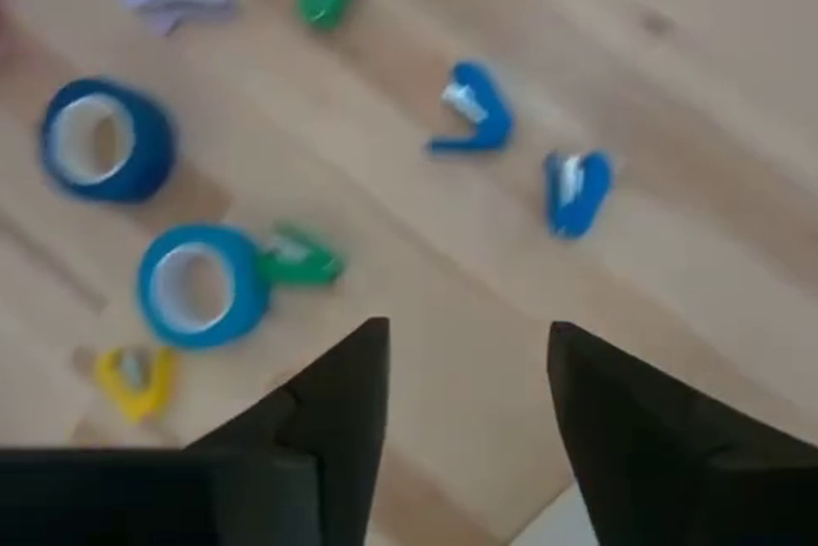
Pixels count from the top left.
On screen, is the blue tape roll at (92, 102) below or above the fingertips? Above.
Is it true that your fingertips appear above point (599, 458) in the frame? Yep.
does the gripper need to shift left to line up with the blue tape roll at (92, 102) Yep.
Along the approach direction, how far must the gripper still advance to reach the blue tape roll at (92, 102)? 18.0 cm.
